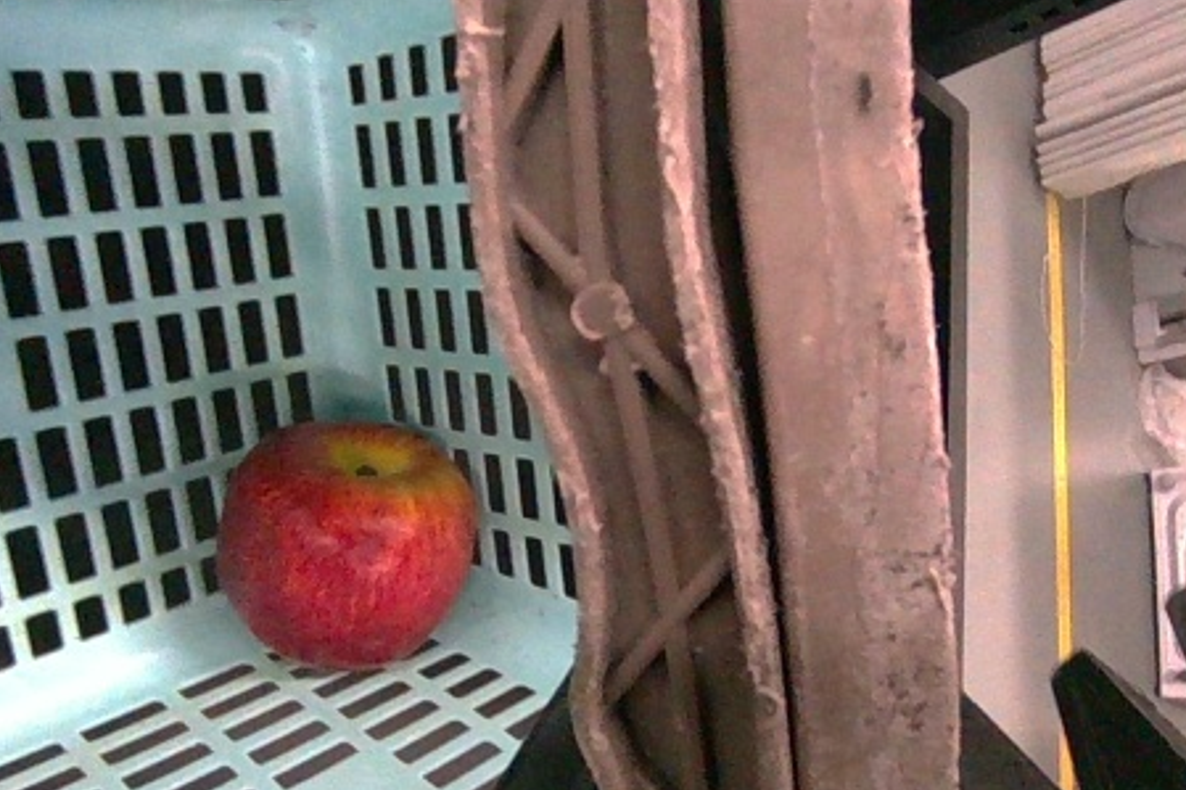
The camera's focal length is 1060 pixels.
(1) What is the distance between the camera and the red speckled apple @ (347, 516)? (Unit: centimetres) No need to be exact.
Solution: 30cm
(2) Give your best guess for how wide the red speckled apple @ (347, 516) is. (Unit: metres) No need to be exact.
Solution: 0.07m
